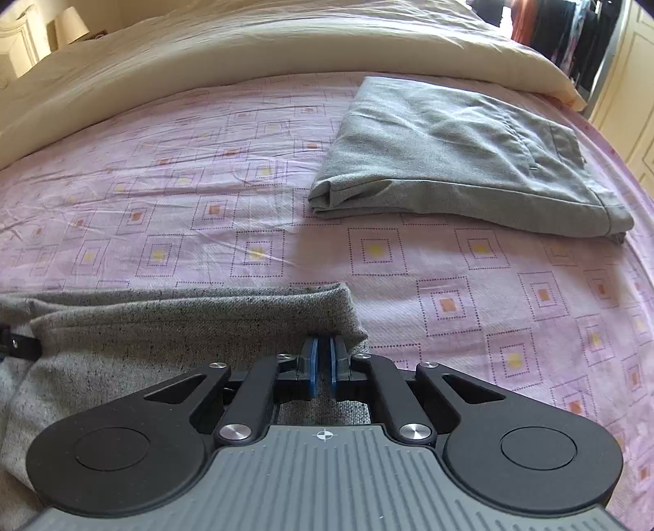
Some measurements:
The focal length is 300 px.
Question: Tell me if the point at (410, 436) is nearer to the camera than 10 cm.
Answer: Yes

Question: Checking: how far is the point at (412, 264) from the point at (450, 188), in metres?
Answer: About 0.070 m

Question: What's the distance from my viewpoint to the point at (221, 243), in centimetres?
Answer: About 21.9 cm

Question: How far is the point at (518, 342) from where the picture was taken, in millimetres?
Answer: About 162 mm

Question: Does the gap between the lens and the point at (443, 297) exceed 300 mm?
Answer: No

